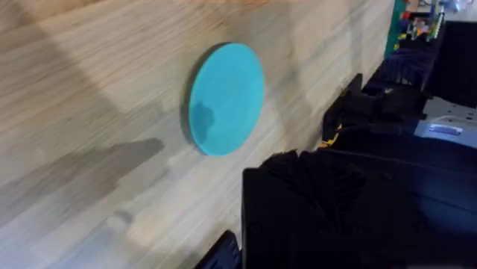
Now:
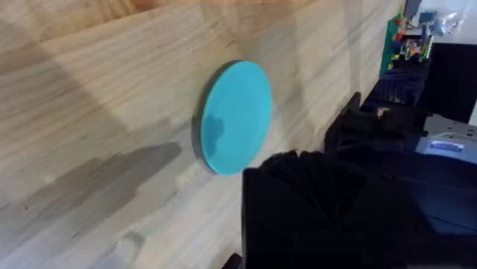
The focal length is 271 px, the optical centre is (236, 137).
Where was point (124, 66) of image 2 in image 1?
[107, 49]
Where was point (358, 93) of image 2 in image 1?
[360, 75]
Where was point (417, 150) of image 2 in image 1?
[415, 133]
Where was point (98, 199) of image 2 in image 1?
[86, 178]
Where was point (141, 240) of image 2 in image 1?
[131, 216]
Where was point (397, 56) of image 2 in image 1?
[404, 35]
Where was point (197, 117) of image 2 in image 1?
[185, 101]
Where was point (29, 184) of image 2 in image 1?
[18, 163]
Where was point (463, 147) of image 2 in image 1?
[462, 131]
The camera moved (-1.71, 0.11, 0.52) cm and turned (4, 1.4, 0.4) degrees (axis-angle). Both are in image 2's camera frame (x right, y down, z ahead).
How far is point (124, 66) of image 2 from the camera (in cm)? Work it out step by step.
Same point in image 1: (107, 49)
Lens distortion: small
Without the rotation = (107, 49) rotated by (-4, -1.4, -0.4) degrees = (101, 69)
Parallax in x = 101 - 124 = -23 px
Pixels from centre = 101 - 236 = -135 px
Depth = (focal length * move right - pixels from centre * move ahead) / parallax = (271 * (-1.71) - (-135) * 0.52) / (-23) = (-463.41 - (-70.2)) / (-23) = -393.21 / (-23) = 17.1 cm
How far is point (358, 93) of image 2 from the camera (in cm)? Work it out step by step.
Same point in image 1: (360, 75)
Lens distortion: small
Without the rotation = (360, 75) rotated by (-4, -1.4, -0.4) degrees = (350, 94)
Parallax in x = 350 - 358 = -8 px, too small to triangulate
Depth by eye: about 65.3 cm
